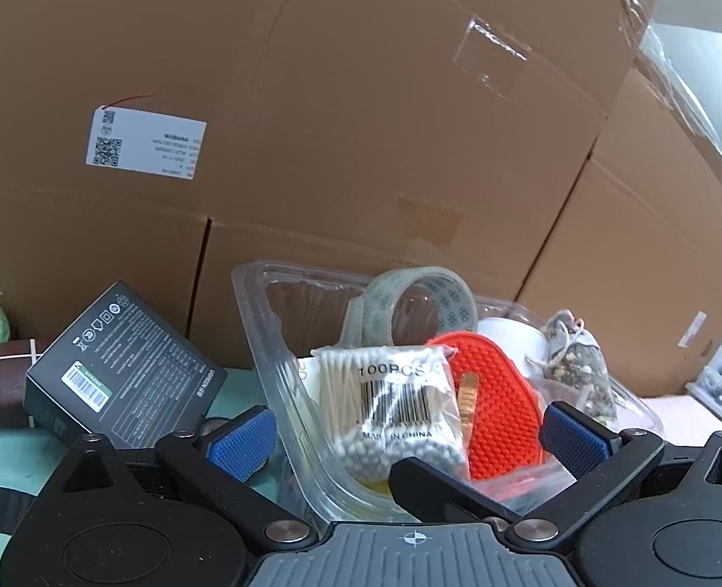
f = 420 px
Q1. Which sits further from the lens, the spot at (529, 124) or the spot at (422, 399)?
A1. The spot at (529, 124)

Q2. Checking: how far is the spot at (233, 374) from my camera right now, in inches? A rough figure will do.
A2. 14 inches

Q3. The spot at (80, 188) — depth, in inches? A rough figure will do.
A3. 10 inches

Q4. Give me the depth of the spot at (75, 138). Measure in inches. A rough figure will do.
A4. 9 inches

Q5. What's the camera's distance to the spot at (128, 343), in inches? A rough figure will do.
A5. 9 inches

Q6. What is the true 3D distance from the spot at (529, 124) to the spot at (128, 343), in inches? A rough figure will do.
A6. 15 inches

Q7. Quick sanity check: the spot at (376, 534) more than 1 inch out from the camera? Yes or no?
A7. Yes

